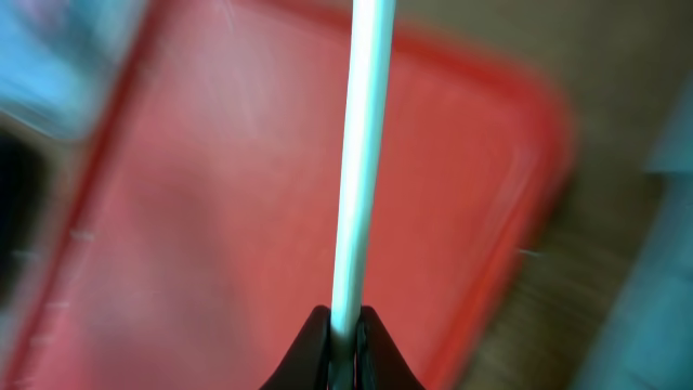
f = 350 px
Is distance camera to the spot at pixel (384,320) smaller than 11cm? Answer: no
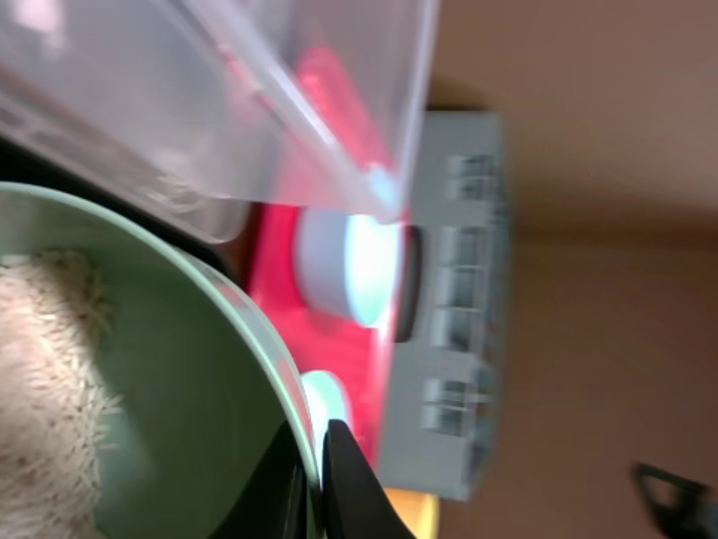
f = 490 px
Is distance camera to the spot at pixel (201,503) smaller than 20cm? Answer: yes
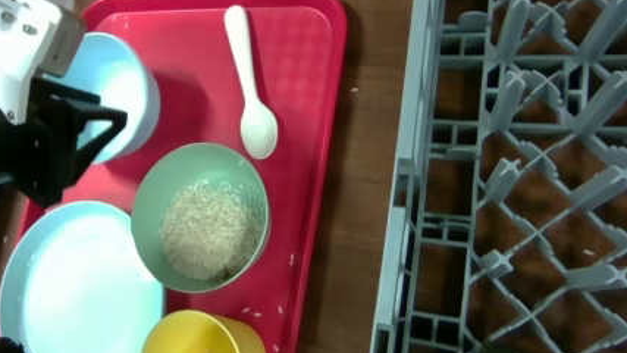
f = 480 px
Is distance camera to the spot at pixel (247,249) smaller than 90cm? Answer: yes
